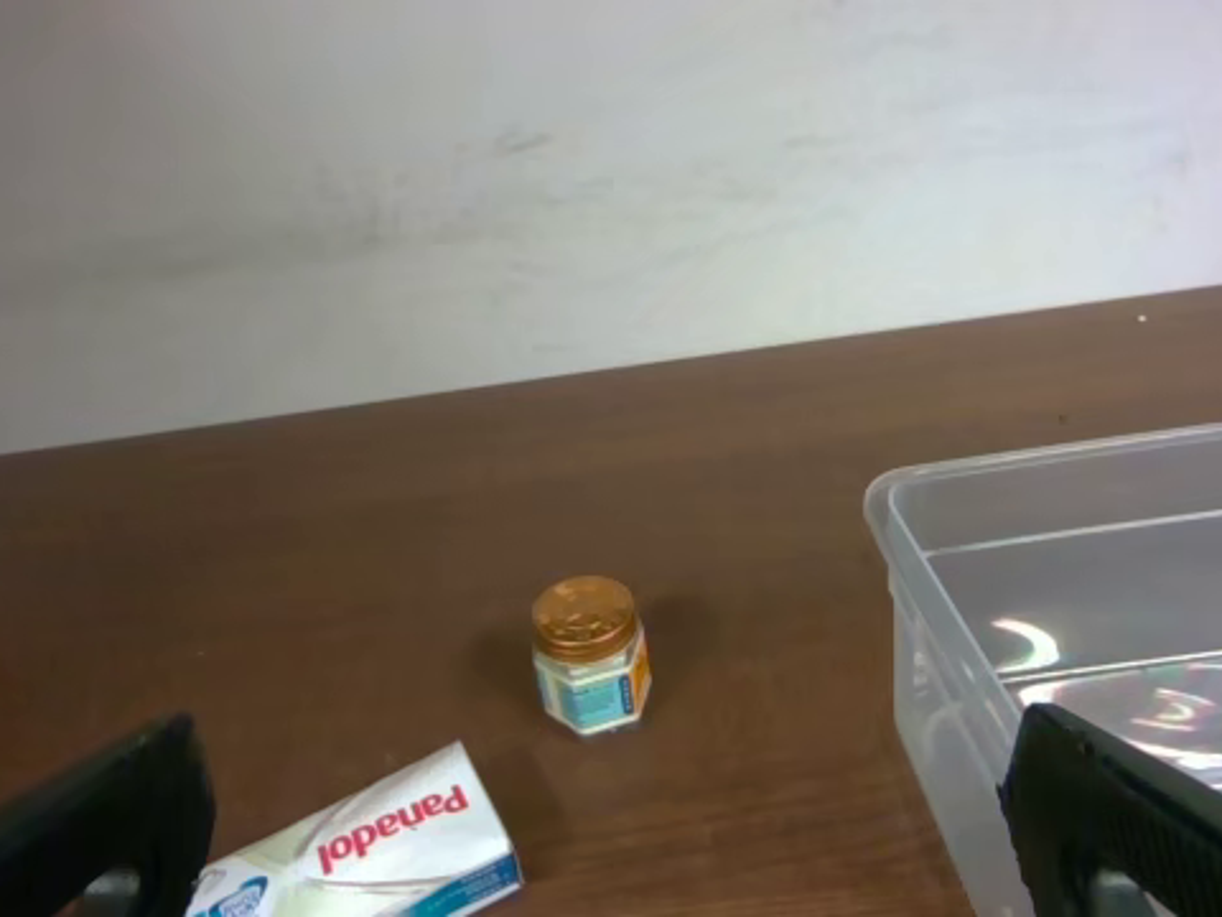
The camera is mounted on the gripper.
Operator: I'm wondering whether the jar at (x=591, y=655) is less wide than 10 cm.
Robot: Yep
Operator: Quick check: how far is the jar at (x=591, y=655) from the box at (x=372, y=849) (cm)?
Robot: 9.6 cm
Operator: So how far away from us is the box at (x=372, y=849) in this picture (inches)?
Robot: 10.2 in
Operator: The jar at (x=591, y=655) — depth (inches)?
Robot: 12.0 in
